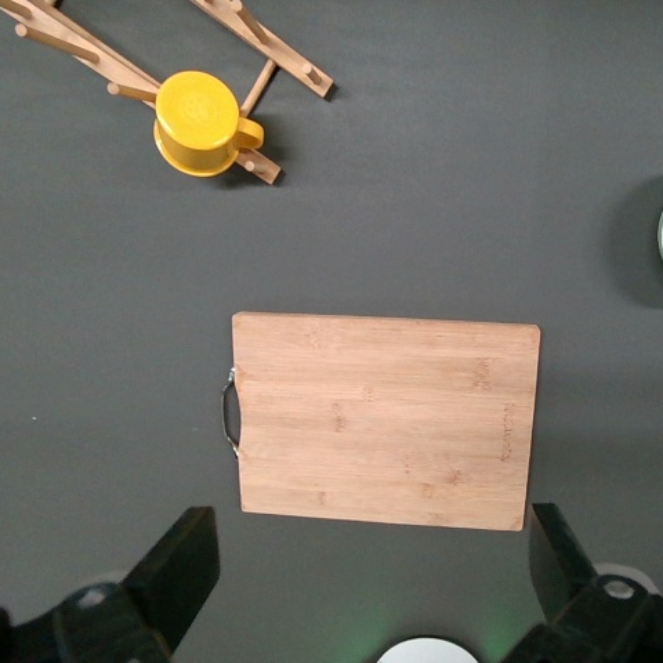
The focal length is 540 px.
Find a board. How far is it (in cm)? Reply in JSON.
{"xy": [381, 420], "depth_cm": 59.3}
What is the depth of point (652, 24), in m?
0.503
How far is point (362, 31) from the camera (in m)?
0.523
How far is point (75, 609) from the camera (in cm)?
10.1
